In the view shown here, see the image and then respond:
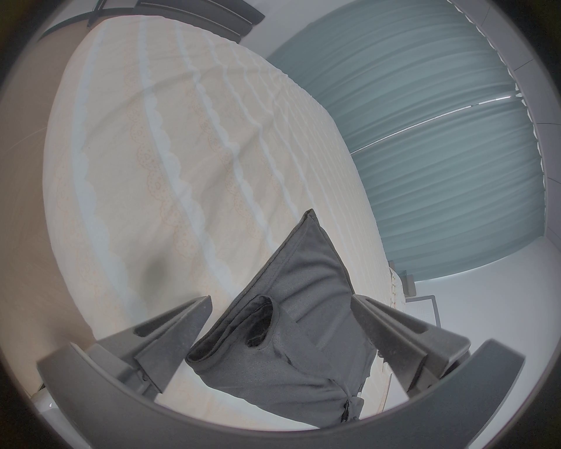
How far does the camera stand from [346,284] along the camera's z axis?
0.325 meters

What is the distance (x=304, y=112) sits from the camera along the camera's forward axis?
0.473m

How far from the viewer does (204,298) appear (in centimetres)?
9.1

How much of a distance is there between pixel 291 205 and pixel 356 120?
153.4 centimetres

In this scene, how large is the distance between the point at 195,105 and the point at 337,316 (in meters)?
0.421

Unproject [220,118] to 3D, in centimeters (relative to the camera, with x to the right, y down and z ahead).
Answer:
(-7.9, -14.2, 17.0)

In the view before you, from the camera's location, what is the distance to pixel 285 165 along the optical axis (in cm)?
26.1

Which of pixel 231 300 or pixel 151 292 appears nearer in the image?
pixel 151 292

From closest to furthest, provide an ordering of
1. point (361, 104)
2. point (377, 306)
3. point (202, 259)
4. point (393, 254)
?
point (377, 306), point (202, 259), point (361, 104), point (393, 254)

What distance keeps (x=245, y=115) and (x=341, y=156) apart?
0.652 m

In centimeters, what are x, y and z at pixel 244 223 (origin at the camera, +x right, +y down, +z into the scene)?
(-3.9, -0.2, 16.6)

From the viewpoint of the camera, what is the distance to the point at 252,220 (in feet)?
0.575

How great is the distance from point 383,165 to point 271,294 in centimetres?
160.2

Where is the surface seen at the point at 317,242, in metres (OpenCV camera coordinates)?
(0.066, 0.032, 0.262)

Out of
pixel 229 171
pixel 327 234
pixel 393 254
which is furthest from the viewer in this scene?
pixel 393 254

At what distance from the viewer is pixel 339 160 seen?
642mm

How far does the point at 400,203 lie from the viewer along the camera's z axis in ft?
4.158

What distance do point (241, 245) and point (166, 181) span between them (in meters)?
0.094

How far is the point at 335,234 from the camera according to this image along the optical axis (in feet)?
1.177

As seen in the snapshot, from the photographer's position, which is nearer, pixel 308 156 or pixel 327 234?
pixel 327 234

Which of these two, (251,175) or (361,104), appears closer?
(251,175)

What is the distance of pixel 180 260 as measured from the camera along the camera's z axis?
0.346 ft

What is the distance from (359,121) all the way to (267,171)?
1.537m
